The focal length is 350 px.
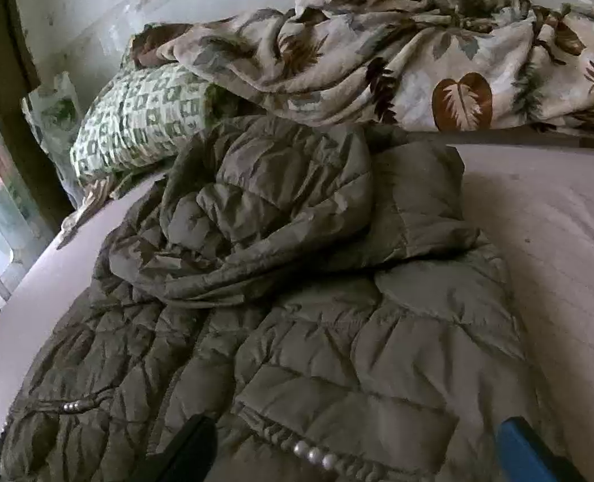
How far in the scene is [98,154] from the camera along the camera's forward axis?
74.0 cm

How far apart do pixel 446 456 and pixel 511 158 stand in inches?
19.65

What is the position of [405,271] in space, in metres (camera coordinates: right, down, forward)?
(0.092, 0.025, 0.287)

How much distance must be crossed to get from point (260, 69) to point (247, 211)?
445 mm

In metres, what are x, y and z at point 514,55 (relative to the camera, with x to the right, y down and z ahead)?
(0.358, -0.360, 0.477)

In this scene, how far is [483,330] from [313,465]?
0.455ft

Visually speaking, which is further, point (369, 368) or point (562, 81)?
point (562, 81)

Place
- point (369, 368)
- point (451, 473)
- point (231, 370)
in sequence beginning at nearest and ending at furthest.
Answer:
point (451, 473) → point (369, 368) → point (231, 370)

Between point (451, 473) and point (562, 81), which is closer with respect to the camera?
point (451, 473)

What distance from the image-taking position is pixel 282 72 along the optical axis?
623 mm

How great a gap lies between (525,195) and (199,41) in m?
0.667

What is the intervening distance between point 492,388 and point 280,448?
0.131m

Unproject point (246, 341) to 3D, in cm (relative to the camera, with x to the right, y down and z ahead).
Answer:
(-4.2, 7.9, 27.0)

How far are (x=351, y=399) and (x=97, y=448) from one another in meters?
0.209

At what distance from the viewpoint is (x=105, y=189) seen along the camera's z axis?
76.9 centimetres

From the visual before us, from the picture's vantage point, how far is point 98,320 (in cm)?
35.6

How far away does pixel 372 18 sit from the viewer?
59.3 cm

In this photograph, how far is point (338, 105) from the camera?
1.985ft

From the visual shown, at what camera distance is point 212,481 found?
16.9cm

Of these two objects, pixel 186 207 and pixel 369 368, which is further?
pixel 186 207

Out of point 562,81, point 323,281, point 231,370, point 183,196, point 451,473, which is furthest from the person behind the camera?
point 562,81

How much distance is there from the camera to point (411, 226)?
293 mm

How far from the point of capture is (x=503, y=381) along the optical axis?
164 millimetres
